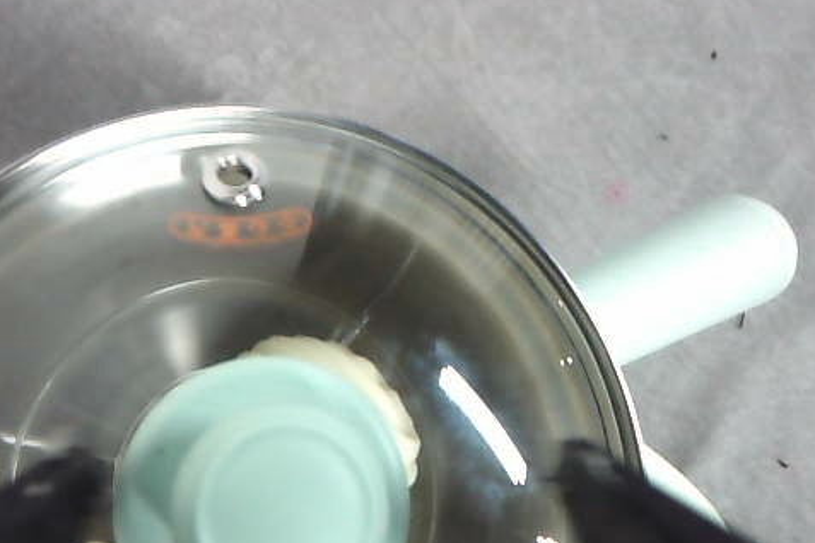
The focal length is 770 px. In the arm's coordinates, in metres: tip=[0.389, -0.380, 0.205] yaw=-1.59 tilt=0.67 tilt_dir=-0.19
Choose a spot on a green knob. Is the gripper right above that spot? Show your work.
Green knob: pixel (272, 504)
Spot straight below the gripper: (333, 467)
Error right in the image ≈ -0.010 m
Error up in the image ≈ -0.006 m
Image right, in the arm's axes = (cos(yaw), sin(yaw)) = (cos(-1.59), sin(-1.59)) = (-0.019, -1.000)
Image up, in the arm's axes = (-sin(yaw), cos(yaw)) = (1.000, -0.019)
Move = error right × image right + error up × image up = -0.010 × (-0.019, -1.000) + (-0.006) × (1.000, -0.019) = (-0.006, 0.010) m
Goal = tip + move = (0.389, -0.380) + (-0.006, 0.010) = (0.383, -0.370) m
Distance to move = √((-0.006)² + 0.010²) = 0.012 m
Lined up (within 0.02 m)? 0.012 < 0.02, so yes
